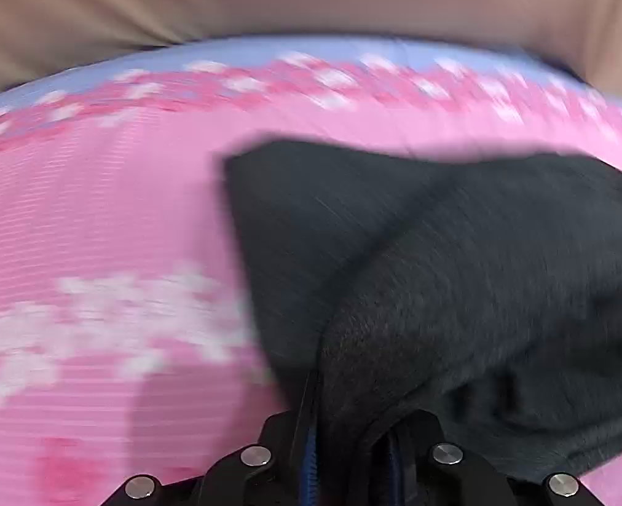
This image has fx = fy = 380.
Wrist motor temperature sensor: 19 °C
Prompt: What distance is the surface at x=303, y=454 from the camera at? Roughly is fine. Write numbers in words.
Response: Eight centimetres.

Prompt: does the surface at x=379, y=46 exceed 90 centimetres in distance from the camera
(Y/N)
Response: N.

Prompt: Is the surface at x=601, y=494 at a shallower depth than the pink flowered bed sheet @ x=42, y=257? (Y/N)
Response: Y.

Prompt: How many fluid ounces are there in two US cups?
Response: 16 fluid ounces

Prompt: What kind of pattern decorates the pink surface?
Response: White and reddish-pink flowers with fine stripes

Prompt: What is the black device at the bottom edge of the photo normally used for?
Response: It is a gripper, used for grasping and holding objects.

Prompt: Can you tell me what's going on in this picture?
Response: A black two-jawed gripper is holding a piece of dark grey or black fabric over a pink, flower-patterned cloth surface.

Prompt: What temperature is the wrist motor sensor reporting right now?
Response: 19 °C

